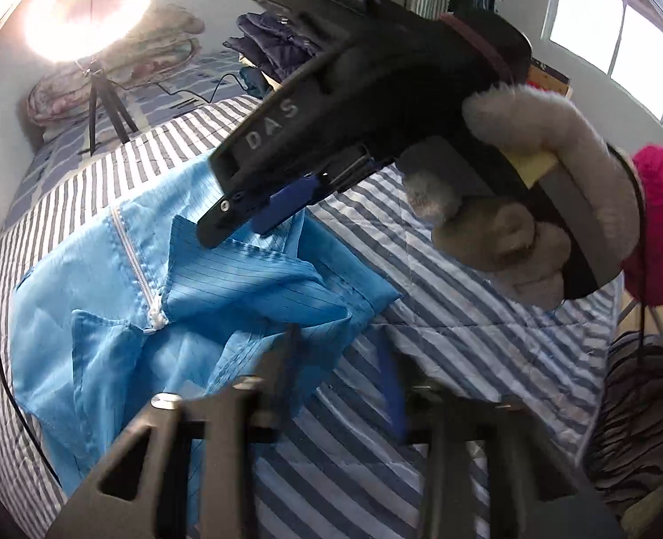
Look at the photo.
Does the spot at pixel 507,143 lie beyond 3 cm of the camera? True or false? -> true
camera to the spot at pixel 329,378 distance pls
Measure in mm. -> ~170 mm
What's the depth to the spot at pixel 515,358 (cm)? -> ~17.7 cm
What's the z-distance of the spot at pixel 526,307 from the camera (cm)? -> ~20.4 cm
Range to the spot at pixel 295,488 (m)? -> ~0.126 m
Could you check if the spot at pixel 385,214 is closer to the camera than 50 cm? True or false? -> true
